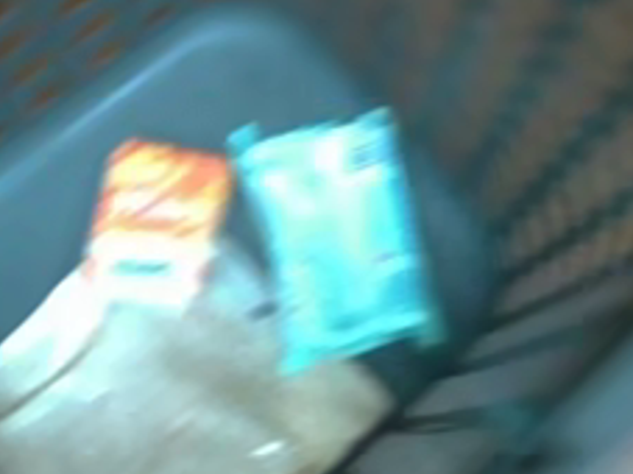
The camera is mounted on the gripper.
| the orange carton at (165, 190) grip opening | 58 millimeters |
